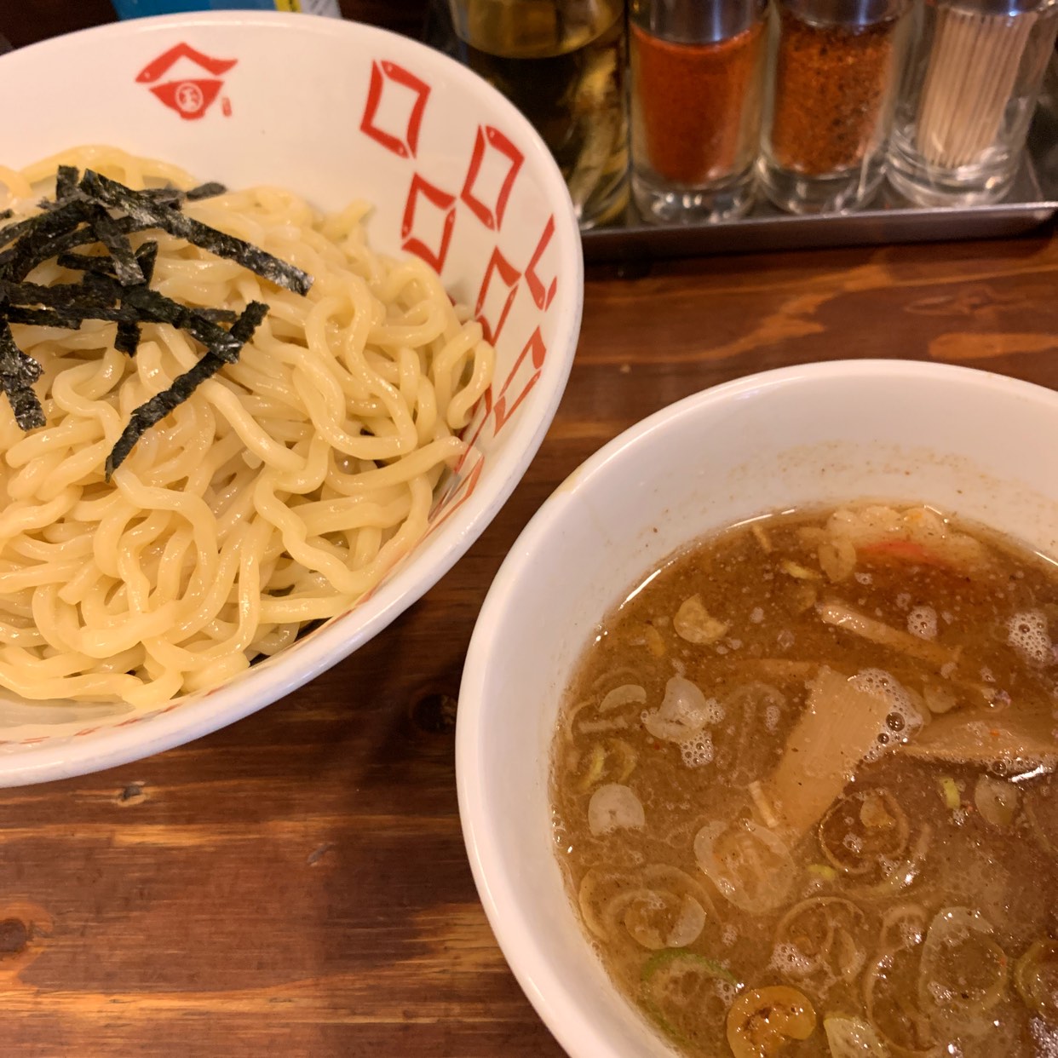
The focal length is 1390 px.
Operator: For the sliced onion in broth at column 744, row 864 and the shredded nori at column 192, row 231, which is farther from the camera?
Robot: The shredded nori.
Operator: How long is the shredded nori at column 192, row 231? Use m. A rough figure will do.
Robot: About 0.06 m.
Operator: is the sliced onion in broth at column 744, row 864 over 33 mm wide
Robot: No.
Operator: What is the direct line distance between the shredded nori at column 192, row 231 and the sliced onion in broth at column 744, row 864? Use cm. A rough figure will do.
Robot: About 19 cm.
